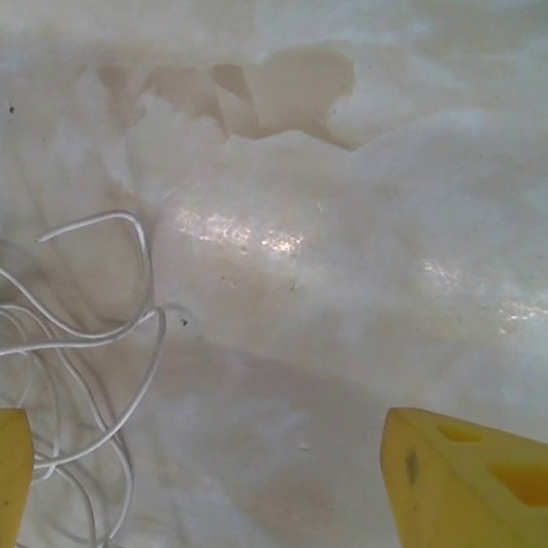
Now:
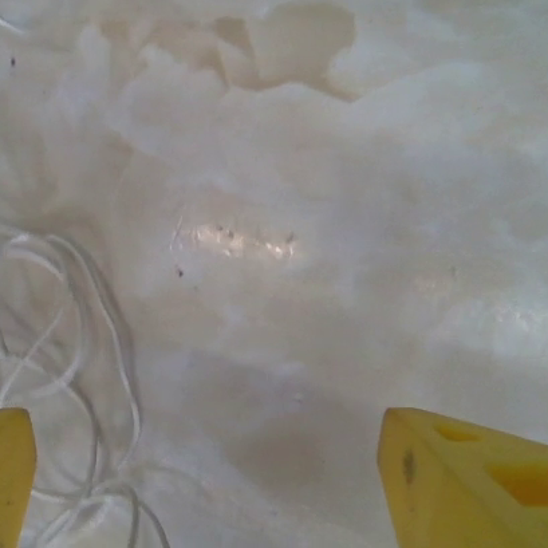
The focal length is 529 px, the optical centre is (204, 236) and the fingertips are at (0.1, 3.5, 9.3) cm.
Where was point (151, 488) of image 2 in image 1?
[158, 536]
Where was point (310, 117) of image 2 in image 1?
[310, 165]
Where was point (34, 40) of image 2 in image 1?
[32, 87]
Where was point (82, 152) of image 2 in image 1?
[82, 200]
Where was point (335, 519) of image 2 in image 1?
out of view
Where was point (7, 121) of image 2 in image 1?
[7, 168]
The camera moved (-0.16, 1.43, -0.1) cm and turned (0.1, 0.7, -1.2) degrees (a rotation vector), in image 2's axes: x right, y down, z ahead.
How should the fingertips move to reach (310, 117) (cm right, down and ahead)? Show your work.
Same point in image 1: (310, 165)
Lens distortion: small
Without the rotation = (310, 165) rotated by (-0.1, -0.7, 1.2) degrees = (305, 168)
Parallax in y = 168 − 117 = 51 px
Pixels from centre = 168 − 236 = -68 px
Depth = (focal length × move down − pixels from centre × move ahead) / parallax = (529 × 1.43 − (-68) × (-0.1)) / 51 = (756.47 − 6.8) / 51 = 749.67 / 51 = 14.7 cm
Right of the camera = (x − centre x) × depth / focal length = (310 − 204) × 14.7 / 529 = 2.9 cm
Down from the camera = (y − centre y) × depth / focal length = (117 − 236) × 14.7 / 529 = -3.3 cm
Offset = (right, down, depth) − fingertips = (2.9, -3.3, 14.7) − (0.1, 3.5, 9.3) = (2.8, -6.8, 5.4) cm
Between the fingers? no
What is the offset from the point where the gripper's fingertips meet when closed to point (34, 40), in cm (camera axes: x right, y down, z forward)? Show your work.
Same point in image 1: (32, 87)
Lens distortion: small
Without the rotation = (32, 87) rotated by (-0.1, -0.7, 1.2) degrees = (28, 84)
Parallax in y = 84 − 40 = 44 px
Pixels from centre = 84 − 236 = -152 px
Depth = (focal length × move down − pixels from centre × move ahead) / parallax = (529 × 1.43 − (-152) × (-0.1)) / 44 = (756.47 − 15.2) / 44 = 741.27 / 44 = 16.8 cm
Right of the camera = (x − centre x) × depth / focal length = (34 − 204) × 16.8 / 529 = -5.4 cm
Down from the camera = (y − centre y) × depth / focal length = (40 − 236) × 16.8 / 529 = -6.2 cm
Offset = (right, down, depth) − fingertips = (-5.4, -6.2, 16.8) − (0.1, 3.5, 9.3) = (-5.5, -9.7, 7.5) cm
Between the fingers? no
